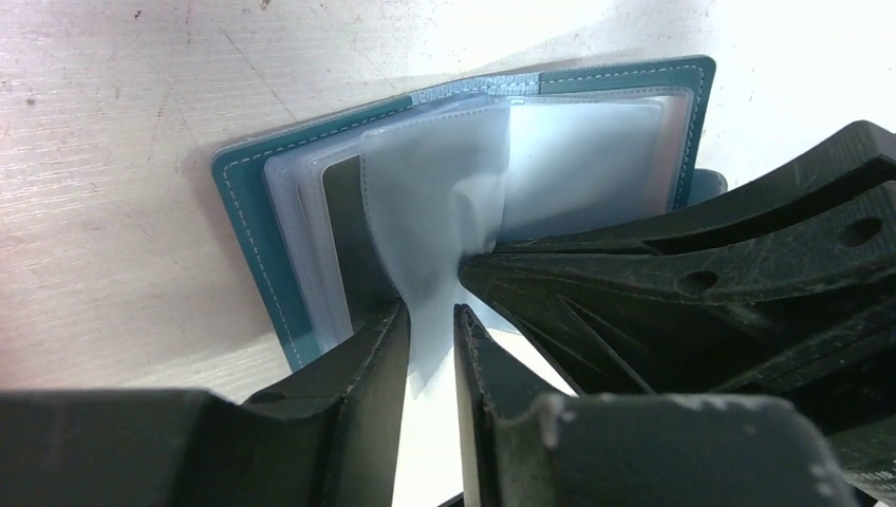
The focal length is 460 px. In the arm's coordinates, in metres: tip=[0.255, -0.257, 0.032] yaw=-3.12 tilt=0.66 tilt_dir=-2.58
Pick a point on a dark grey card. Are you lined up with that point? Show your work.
Dark grey card: pixel (371, 293)
Where the gripper would land, going straight down: (413, 295)
Gap right in the picture ≈ -0.015 m
Gap up in the picture ≈ 0.005 m
Picture right, in the arm's axes = (cos(yaw), sin(yaw)) = (cos(-3.12), sin(-3.12)) = (-1.000, -0.022)
Picture up, in the arm's axes = (-sin(yaw), cos(yaw)) = (0.022, -1.000)
Move = gap right * picture right + gap up * picture up = -0.015 * (-1.000, -0.022) + 0.005 * (0.022, -1.000) = (0.015, -0.005) m
Goal = tip + move = (0.255, -0.257) + (0.015, -0.005) = (0.270, -0.262) m
Length of the move = sqrt(0.015^2 + (-0.005)^2) = 0.016 m
Lined up (within 0.02 m)? 0.016 < 0.02, so yes
